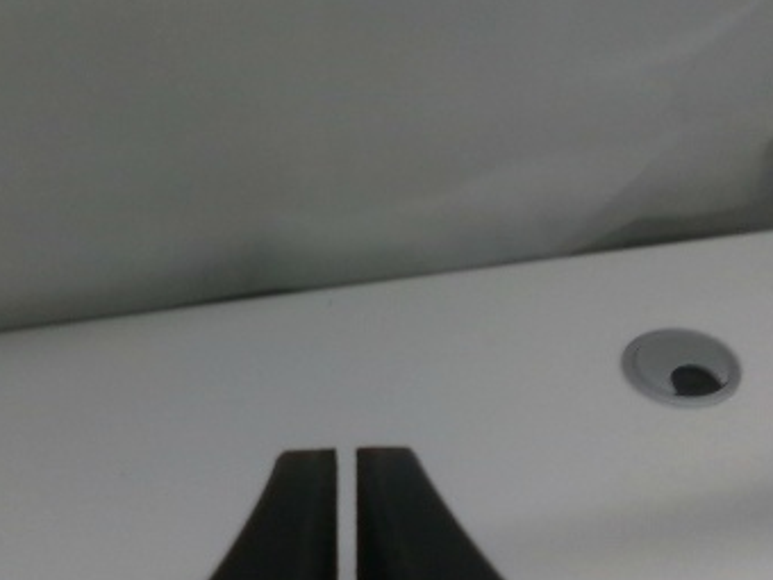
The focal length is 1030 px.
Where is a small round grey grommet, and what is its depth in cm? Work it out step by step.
Pixel: (680, 365)
Opposite edges: (624, 368), (740, 368)
Apparent span = 740 - 624 = 116 px
Actual span ≈ 5.6 cm
Depth = focal length · actual span / apparent span = 1030 · 5.6 / 116 = 49.7 cm
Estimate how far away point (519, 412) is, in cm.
50.0
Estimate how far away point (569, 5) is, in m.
0.541
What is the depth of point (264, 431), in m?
0.505
